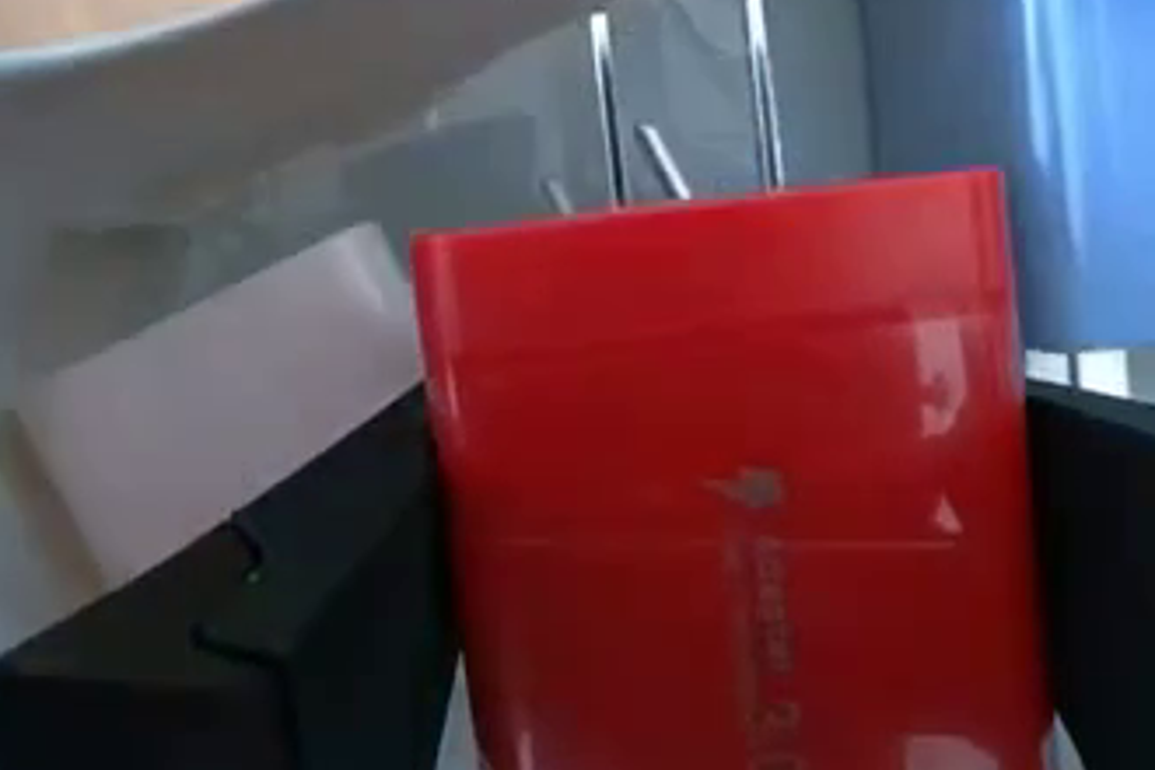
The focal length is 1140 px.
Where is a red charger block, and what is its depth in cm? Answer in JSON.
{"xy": [729, 502], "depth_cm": 8.6}
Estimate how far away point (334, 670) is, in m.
0.07
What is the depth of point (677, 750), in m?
0.09
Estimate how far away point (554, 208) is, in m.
0.15
